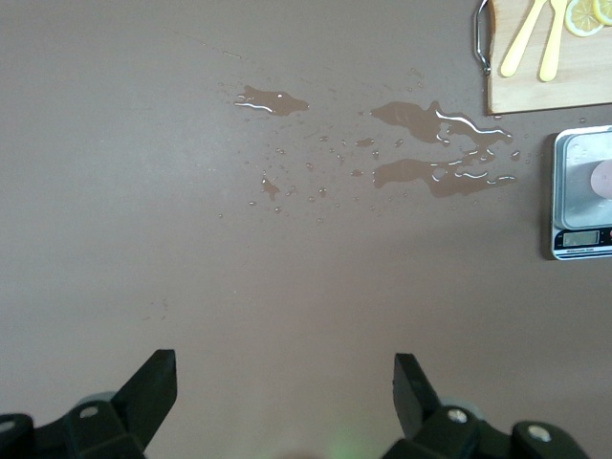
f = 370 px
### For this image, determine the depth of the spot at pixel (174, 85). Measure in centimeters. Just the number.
57.7

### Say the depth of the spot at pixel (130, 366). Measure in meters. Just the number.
0.675

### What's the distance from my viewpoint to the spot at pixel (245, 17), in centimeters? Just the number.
55.5

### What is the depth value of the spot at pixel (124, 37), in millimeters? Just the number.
566

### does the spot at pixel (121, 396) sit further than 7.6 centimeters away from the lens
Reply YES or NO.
YES

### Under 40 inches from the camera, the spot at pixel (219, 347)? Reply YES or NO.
YES

